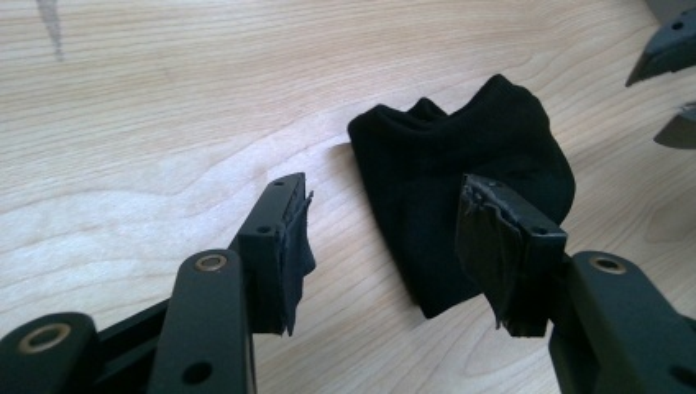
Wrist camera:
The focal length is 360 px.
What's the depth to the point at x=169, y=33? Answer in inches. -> Approx. 6.0 inches
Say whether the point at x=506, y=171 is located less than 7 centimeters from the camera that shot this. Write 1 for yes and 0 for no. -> 0
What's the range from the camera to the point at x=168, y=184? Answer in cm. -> Approx. 13.7 centimeters
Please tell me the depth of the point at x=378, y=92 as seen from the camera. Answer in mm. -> Approx. 179 millimeters
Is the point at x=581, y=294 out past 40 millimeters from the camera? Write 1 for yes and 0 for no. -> 1
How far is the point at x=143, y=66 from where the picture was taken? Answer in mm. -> Approx. 146 millimeters
